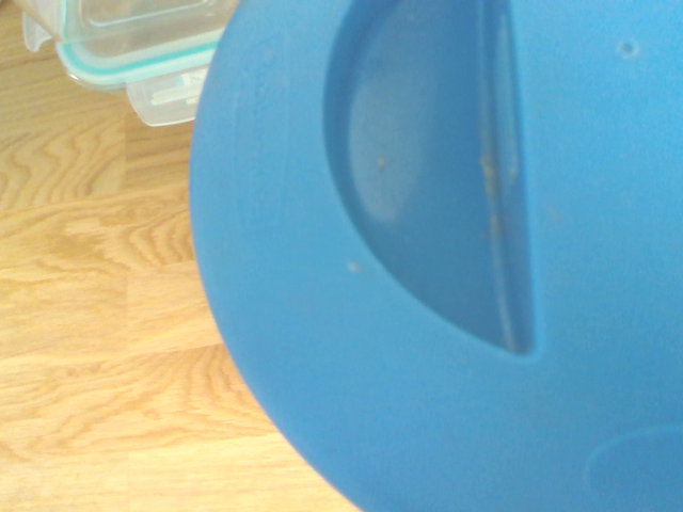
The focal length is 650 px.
- distance camera to the surface at (155, 486): 34.0 centimeters
- measured depth of the surface at (184, 251): 37.3 centimeters
- viewer distance to the surface at (132, 179): 39.0 centimeters
- the surface at (173, 131) observed depth: 39.5 centimeters
- the surface at (85, 456) observed depth: 35.1 centimeters
- distance from the surface at (184, 251) to the surface at (155, 486): 12.7 centimeters
- depth at the surface at (91, 19): 33.1 centimeters
